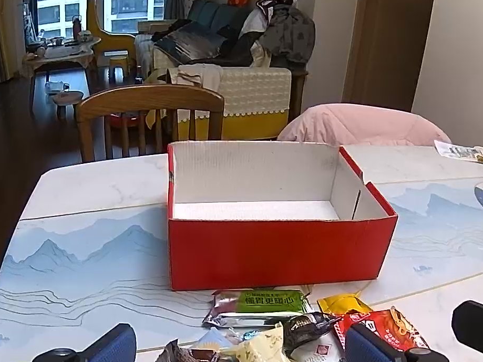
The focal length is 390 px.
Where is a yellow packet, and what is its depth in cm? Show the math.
Position in the image: (340, 303)
Edges: (319, 306), (363, 302)
Size in pixels = √((363 − 319)² + (306 − 302)²) = 44 px
Physical size ≈ 5.4 cm
Depth = focal length × physical size ÷ size in pixels = 390 × 5.4 ÷ 44 = 47.9 cm
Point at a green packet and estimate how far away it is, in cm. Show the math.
Position in the image: (252, 308)
Edges: (211, 308), (308, 308)
Size in pixels = 308 − 211 = 97 px
Physical size ≈ 11.1 cm
Depth = focal length × physical size ÷ size in pixels = 390 × 11.1 ÷ 97 = 44.6 cm
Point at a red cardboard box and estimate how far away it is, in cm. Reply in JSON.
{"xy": [322, 233], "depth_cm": 44.6}
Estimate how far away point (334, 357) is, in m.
0.390
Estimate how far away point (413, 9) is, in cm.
221.5
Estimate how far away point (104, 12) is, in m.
4.160
